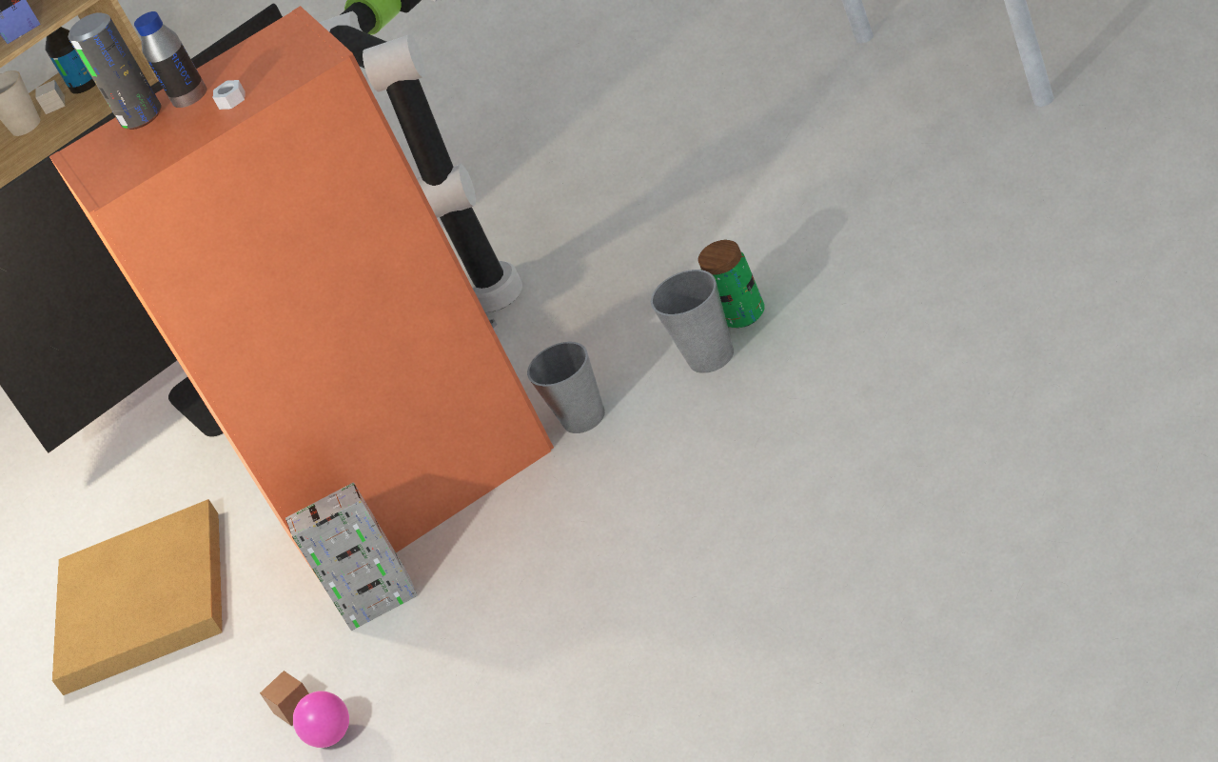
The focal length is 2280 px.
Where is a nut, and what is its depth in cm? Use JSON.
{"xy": [228, 94], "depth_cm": 260.6}
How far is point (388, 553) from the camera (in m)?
2.821
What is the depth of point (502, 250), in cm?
338.1
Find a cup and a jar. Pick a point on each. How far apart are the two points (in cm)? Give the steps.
Cup: at (568, 386), depth ~ 293.3 cm
Jar: at (733, 282), depth ~ 298.7 cm
Gap across the image ~ 25.4 cm
Depth gap = 298.7 - 293.3 = 5.4 cm
Straight-line distance = sqrt(gap across the image**2 + depth gap**2) = sqrt(25.4**2 + 5.4**2) = 26.0 cm
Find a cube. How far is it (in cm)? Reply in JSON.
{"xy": [284, 695], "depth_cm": 275.9}
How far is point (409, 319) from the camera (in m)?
2.800
